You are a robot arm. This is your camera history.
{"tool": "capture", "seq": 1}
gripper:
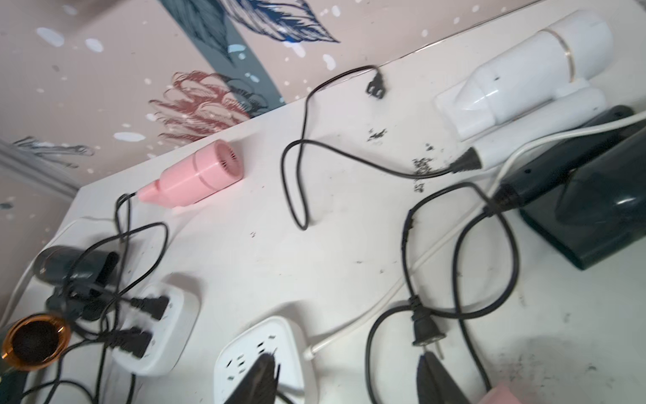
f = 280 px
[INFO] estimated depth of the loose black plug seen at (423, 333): 24cm
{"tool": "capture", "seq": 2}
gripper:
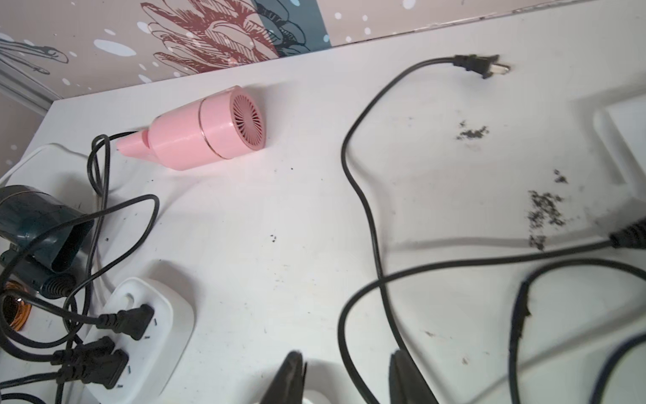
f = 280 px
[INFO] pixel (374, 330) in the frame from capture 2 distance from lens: 23cm
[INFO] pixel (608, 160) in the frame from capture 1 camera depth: 20cm
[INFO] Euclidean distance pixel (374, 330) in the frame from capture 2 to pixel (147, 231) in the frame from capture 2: 30cm
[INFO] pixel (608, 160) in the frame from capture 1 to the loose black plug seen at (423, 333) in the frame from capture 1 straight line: 19cm
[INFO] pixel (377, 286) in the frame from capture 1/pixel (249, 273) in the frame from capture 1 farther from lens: pixel (249, 273) in the frame from capture 1
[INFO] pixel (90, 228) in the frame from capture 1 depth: 65cm
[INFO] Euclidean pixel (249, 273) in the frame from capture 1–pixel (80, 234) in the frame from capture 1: 49cm
